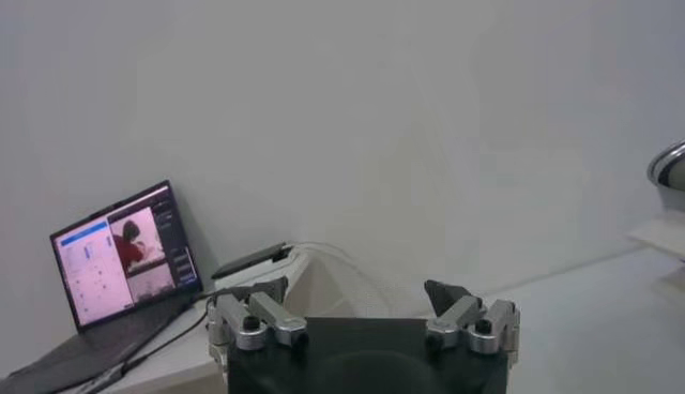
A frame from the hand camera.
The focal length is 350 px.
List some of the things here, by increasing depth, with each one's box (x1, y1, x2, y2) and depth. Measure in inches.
- silver metal bowl: [648, 140, 685, 211], 14.6 in
- black flat device: [211, 242, 292, 279], 27.6 in
- black laptop: [0, 181, 202, 393], 31.7 in

